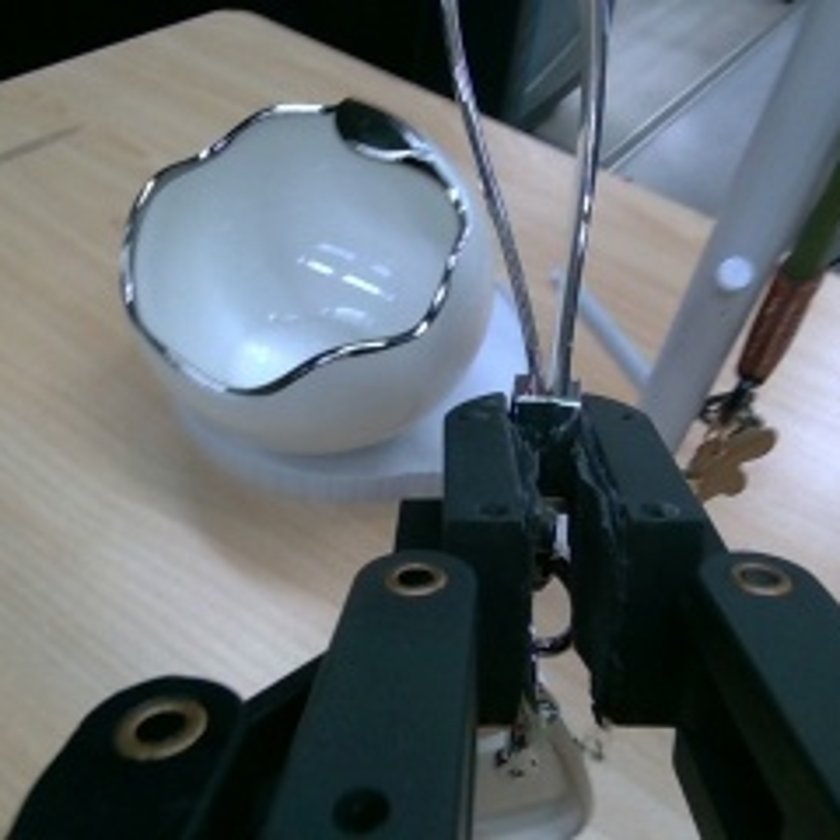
<question>Looking at the picture, what's the actual width of the white bowl?
A: 4.6 in
B: 7.2 in
C: 3.0 in
D: 1.9 in</question>
<answer>A: 4.6 in</answer>
